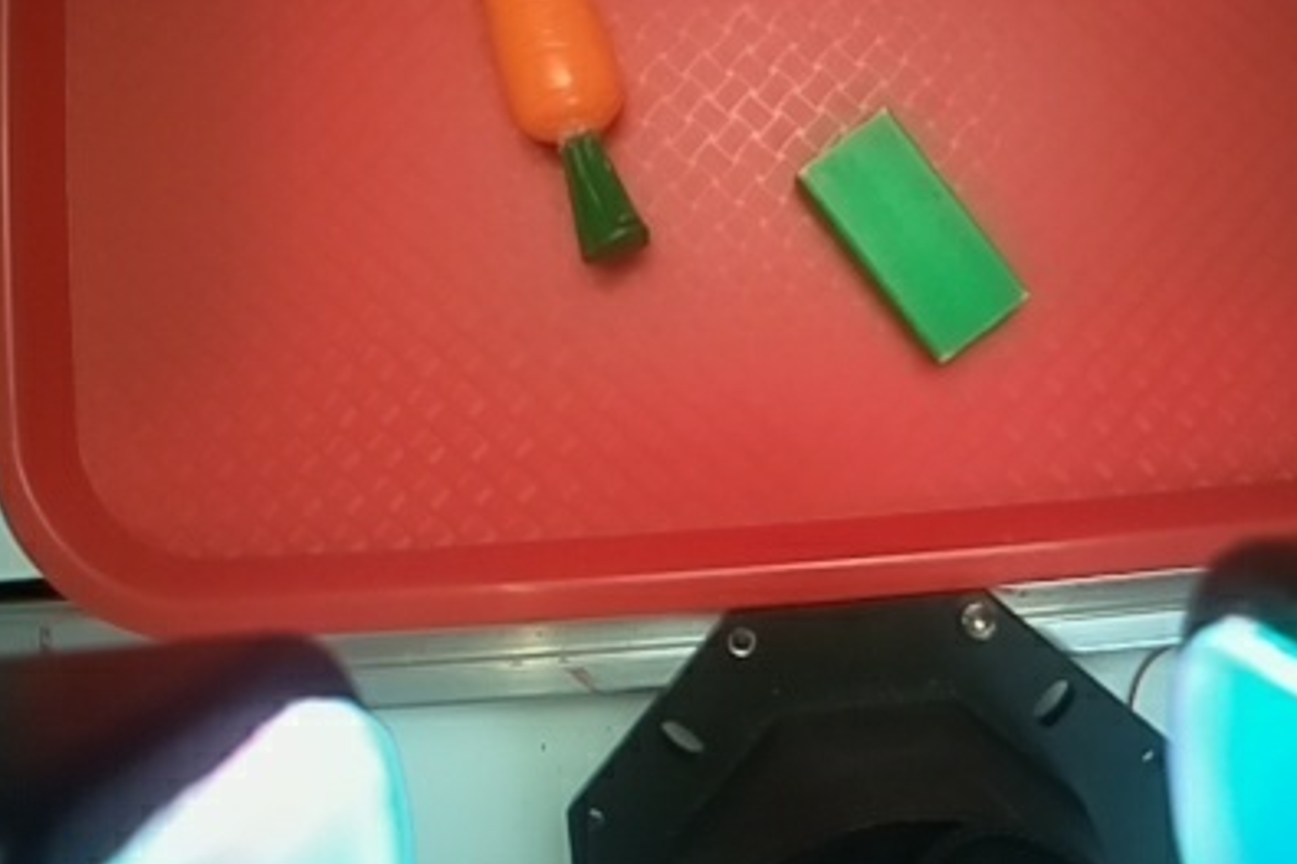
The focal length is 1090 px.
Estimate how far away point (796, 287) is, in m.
0.288
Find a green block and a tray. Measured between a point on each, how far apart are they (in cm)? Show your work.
Green block: at (914, 238), depth ≈ 28.0 cm
Tray: at (756, 563), depth ≈ 26.8 cm
Offset in the image plane ≈ 9.1 cm
Depth offset = 28.0 − 26.8 = 1.2 cm
Straight-line distance = √(offset in the image plane² + depth offset²) = √(9.1² + 1.2²) = 9.2 cm
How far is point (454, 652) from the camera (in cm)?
28.4
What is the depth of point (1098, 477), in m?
0.285
